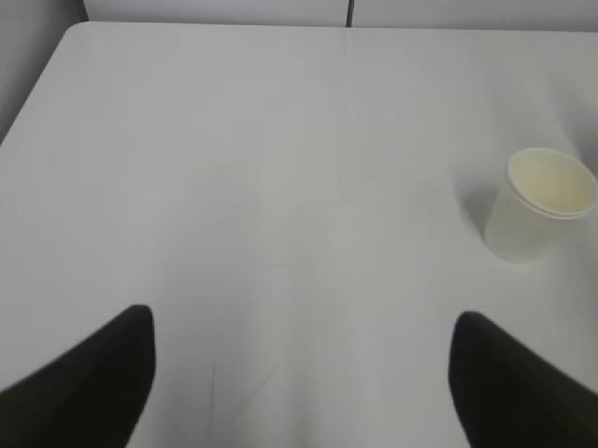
Give me the range from the camera to the pale yellowish paper cup at 539,206.
Answer: around 35.0 centimetres
How much distance separates the camera from the spot at 288,215?
Answer: around 43.6 centimetres
Can you tell how far the spot at 293,174 is from the camera?
Answer: around 47.2 centimetres
What distance separates the spot at 543,295 from the camera?
Answer: around 38.8 centimetres
